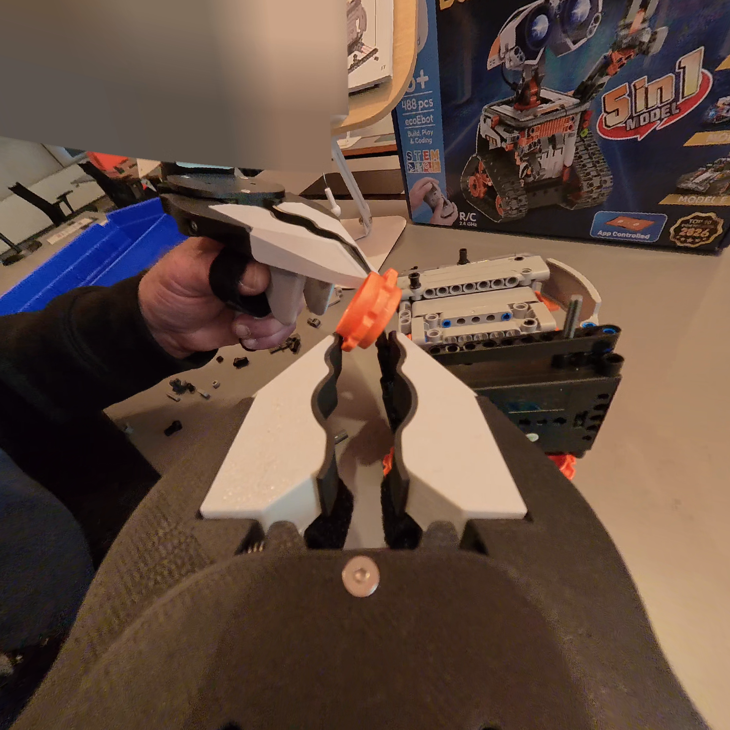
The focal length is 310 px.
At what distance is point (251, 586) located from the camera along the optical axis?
0.157 ft

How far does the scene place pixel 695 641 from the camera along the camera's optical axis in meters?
0.139

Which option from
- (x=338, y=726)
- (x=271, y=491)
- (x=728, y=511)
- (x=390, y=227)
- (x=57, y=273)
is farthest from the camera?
(x=57, y=273)

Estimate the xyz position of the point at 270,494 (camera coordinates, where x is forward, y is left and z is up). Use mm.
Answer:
(66, 20, -28)

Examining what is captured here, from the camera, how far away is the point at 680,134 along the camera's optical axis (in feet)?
0.744

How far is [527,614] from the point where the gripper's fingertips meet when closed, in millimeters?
121

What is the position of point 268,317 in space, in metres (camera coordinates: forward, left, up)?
(0.225, 0.071, 0.035)

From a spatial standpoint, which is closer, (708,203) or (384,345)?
(384,345)

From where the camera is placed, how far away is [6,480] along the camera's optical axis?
0.610ft

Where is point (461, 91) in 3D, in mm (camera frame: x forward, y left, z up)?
(293, -93, 262)

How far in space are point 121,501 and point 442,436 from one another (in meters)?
0.302

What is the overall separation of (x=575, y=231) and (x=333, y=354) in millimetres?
331

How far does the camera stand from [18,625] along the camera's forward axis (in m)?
0.158

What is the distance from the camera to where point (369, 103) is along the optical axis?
0.906 ft

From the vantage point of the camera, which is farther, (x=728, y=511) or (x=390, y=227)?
(x=390, y=227)

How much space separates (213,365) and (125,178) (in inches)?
184.60

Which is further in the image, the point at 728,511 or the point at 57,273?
the point at 57,273

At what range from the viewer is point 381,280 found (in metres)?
0.132

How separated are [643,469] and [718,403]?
0.228ft

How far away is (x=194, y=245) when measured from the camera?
0.644 feet

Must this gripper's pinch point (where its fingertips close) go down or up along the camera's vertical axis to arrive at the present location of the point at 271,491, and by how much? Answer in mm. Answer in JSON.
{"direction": "down", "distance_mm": 42}

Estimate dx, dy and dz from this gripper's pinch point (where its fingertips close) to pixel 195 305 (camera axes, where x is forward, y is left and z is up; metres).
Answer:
(0.058, 0.117, 0.026)

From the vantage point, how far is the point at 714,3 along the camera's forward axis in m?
0.184

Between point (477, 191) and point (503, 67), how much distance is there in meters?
0.105

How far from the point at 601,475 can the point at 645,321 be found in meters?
0.141

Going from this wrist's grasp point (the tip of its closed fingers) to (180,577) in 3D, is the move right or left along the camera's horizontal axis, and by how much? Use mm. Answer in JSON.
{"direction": "left", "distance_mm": 32}

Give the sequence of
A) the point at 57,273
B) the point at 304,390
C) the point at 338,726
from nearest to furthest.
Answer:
1. the point at 338,726
2. the point at 304,390
3. the point at 57,273
